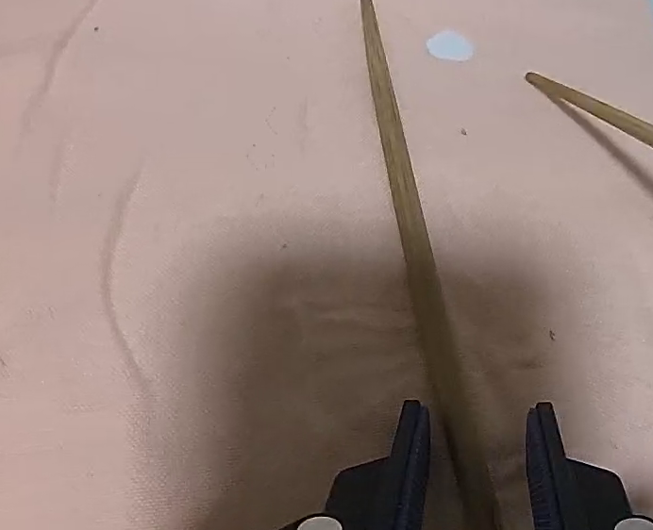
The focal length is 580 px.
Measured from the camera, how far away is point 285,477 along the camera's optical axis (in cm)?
12.0

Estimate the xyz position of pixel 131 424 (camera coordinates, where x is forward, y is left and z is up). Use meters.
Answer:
(0.126, 0.047, -0.036)

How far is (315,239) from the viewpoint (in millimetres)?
157

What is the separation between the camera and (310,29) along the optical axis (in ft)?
0.710

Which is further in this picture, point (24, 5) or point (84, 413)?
point (24, 5)

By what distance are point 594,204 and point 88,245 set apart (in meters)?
0.152

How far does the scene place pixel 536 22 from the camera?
23.2cm

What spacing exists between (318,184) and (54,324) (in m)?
0.084

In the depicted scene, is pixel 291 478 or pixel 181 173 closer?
pixel 291 478

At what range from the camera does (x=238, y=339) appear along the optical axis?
0.139 m

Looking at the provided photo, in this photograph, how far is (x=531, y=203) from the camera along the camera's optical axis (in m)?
0.166

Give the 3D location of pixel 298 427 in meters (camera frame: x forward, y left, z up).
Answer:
(0.127, 0.007, -0.036)

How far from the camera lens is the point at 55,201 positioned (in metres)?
0.163

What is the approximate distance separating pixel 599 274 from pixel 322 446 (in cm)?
9.1

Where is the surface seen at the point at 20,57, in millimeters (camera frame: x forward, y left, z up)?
(206, 131, 82)

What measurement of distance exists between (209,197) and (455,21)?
134 millimetres

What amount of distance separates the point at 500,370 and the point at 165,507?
8.4cm

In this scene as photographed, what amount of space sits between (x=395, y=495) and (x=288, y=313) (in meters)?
0.063

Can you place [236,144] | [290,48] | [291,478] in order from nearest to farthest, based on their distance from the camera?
[291,478] < [236,144] < [290,48]

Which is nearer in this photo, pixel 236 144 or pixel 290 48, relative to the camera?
pixel 236 144

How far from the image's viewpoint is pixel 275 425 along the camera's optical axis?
0.127 metres

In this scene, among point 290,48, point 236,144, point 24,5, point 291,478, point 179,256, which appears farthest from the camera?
point 24,5

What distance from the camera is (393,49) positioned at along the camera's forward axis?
0.211 m
